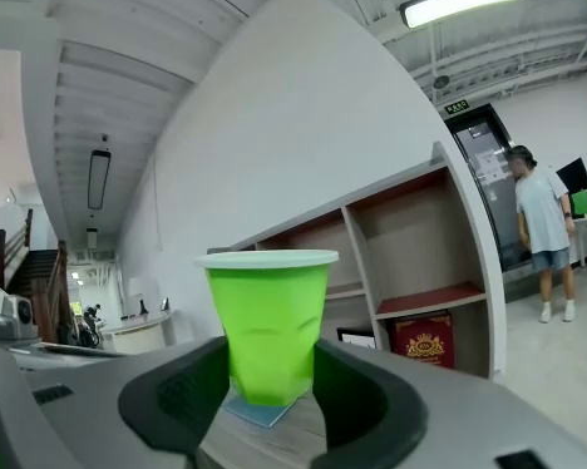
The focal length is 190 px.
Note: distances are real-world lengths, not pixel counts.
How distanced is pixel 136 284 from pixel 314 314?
6.841ft

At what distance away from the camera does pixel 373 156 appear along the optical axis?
53.9 centimetres

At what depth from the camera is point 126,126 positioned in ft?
4.644

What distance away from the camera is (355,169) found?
570 mm

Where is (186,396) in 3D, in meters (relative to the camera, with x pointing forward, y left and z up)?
(0.055, 0.043, -0.067)

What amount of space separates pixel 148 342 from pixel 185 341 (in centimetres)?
47.2

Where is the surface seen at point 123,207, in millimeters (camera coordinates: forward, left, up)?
(2577, 2940, 530)

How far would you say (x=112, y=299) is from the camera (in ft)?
9.175

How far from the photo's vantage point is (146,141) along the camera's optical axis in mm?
1719

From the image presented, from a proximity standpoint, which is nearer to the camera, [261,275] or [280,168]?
[261,275]

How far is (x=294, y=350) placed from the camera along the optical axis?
8.3cm

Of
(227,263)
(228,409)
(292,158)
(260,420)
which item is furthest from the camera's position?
(292,158)

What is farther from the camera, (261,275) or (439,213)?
(439,213)

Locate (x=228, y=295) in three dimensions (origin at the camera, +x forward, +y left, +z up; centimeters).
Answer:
(7.7, 2.8, -2.7)

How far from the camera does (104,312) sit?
259.3 centimetres

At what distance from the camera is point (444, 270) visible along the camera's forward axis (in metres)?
0.423

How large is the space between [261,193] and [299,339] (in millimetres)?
750

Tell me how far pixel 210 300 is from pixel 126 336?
0.558 meters

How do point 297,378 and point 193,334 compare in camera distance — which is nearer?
point 297,378

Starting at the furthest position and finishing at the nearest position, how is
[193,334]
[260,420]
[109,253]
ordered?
[109,253] → [193,334] → [260,420]

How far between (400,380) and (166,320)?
205.2 centimetres

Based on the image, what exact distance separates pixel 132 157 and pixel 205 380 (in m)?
2.812

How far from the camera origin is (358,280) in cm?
55.7
